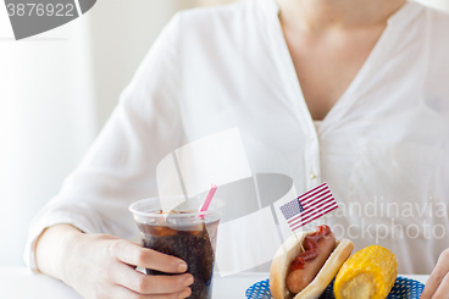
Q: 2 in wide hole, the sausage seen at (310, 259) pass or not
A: Yes
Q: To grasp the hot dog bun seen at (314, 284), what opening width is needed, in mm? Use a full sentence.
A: From the image, the width of the hot dog bun seen at (314, 284) is estimated at 81 mm.
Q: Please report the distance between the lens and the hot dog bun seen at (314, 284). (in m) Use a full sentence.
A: Relative to the camera, the hot dog bun seen at (314, 284) sits at a depth of 1.024 m.
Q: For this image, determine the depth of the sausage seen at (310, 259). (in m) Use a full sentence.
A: The estimated depth of the sausage seen at (310, 259) from the camera is 1.051 m.
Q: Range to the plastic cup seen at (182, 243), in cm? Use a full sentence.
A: The plastic cup seen at (182, 243) is at a depth of 100.5 cm.
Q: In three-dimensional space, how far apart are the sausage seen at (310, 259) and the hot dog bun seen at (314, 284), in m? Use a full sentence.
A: The real-world distance between the sausage seen at (310, 259) and the hot dog bun seen at (314, 284) is approximately 0.040 m.
